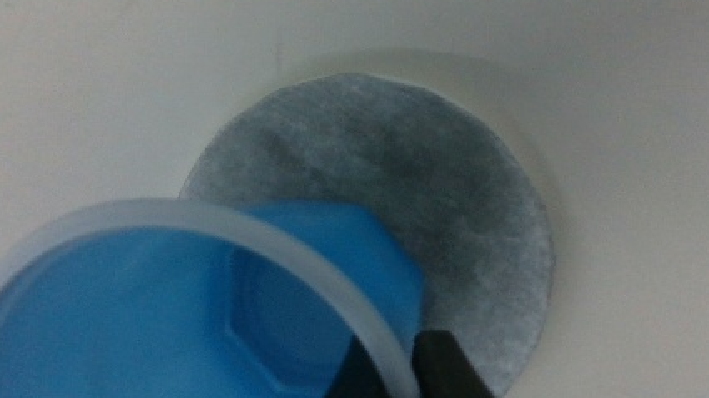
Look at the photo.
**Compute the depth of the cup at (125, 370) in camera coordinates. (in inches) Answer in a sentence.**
That's 6.4 inches.

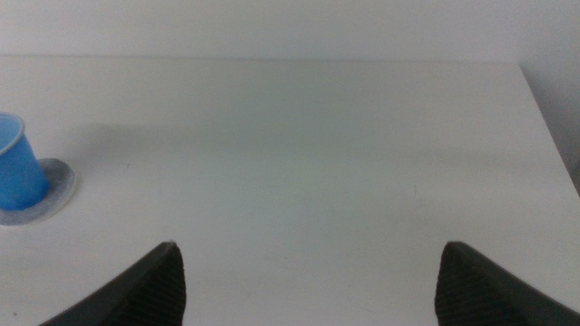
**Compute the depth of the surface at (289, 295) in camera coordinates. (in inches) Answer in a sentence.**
That's 13.3 inches.

